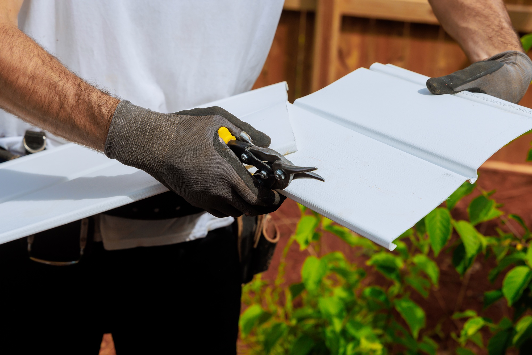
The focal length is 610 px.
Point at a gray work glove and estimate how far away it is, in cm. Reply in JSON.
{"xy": [191, 158], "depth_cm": 63.8}
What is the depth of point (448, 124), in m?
0.728
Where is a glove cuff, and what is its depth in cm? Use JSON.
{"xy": [140, 136], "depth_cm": 64.7}
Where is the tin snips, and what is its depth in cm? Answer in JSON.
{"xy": [267, 162], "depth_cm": 64.3}
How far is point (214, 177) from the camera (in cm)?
63.7
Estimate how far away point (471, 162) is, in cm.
66.2
